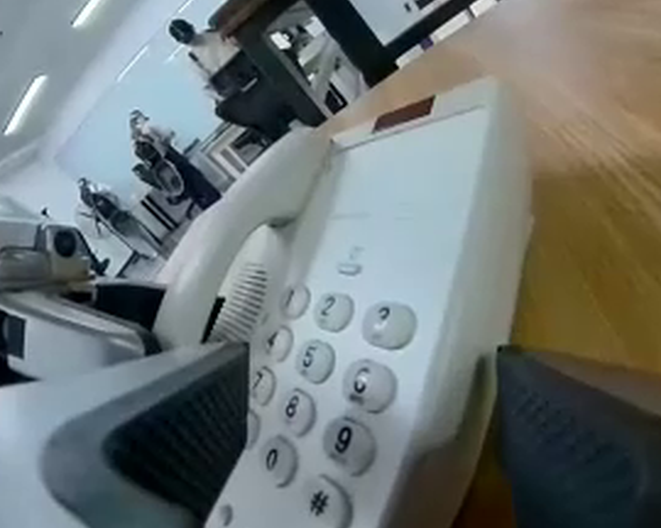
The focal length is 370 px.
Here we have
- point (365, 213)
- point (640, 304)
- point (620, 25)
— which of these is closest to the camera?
point (640, 304)

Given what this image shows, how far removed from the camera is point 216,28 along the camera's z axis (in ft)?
1.705

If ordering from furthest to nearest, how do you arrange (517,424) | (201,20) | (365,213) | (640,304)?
1. (201,20)
2. (365,213)
3. (640,304)
4. (517,424)

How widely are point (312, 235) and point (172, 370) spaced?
0.103m

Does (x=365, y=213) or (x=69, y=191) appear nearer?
(x=365, y=213)

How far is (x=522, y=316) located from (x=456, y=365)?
2.07 inches

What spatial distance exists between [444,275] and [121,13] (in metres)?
5.527

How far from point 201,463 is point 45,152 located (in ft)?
23.189

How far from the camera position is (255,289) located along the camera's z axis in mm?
188

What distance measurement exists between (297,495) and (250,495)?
26 mm

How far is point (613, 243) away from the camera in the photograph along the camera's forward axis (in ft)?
0.406

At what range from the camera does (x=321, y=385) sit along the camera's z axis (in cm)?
12.8

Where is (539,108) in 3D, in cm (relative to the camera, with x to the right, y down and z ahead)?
(13.9, -9.7, 20.6)

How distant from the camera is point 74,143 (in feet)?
15.922

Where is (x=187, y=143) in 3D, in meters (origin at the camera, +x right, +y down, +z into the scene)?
(-2.027, -1.606, 4.813)

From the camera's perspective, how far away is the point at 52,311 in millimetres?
143

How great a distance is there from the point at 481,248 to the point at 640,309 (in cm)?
6.4

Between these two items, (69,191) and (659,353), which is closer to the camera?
(659,353)

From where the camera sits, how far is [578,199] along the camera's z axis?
0.485 feet

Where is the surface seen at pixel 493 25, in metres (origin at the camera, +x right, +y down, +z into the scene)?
(0.199, -0.282, 0.358)

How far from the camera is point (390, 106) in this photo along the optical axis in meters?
0.407

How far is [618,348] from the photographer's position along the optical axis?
104 mm

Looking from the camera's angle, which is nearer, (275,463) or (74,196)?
(275,463)
